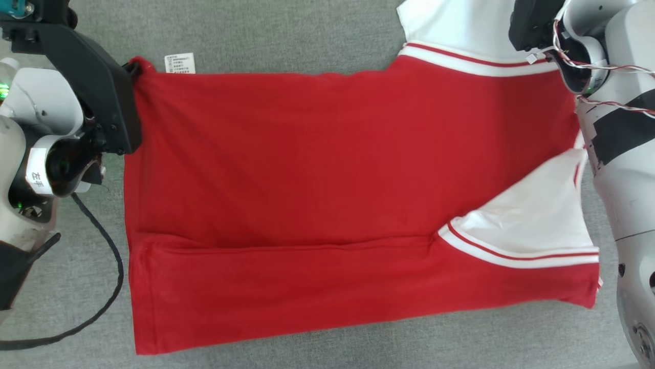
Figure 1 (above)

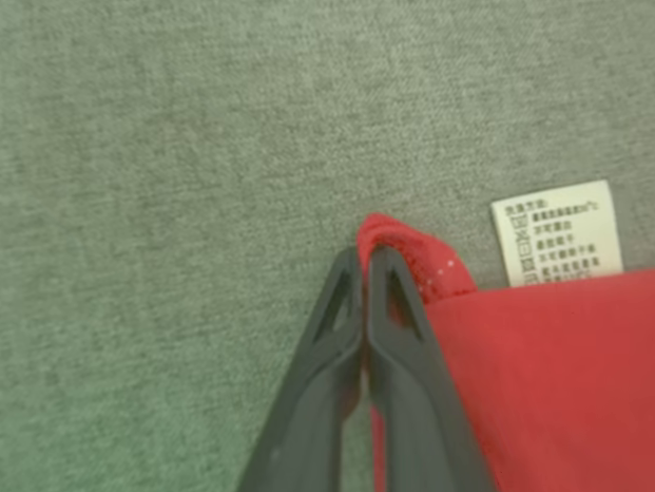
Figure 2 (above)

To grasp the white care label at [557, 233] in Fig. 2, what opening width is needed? ~2.0 cm.
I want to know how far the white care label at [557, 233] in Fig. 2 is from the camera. ~11.4 cm.
